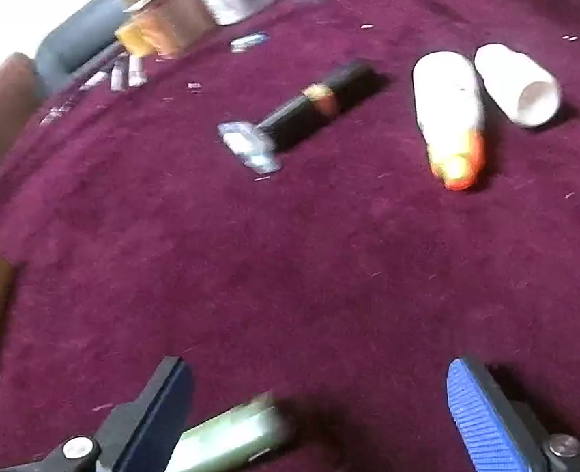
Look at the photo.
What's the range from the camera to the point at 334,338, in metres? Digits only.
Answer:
0.150
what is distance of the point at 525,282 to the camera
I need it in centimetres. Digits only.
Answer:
12.6
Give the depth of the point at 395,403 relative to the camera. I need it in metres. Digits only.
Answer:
0.125
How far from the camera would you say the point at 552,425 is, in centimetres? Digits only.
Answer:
9.6
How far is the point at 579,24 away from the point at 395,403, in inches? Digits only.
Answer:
8.6
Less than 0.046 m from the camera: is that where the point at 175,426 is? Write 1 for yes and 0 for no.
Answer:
0
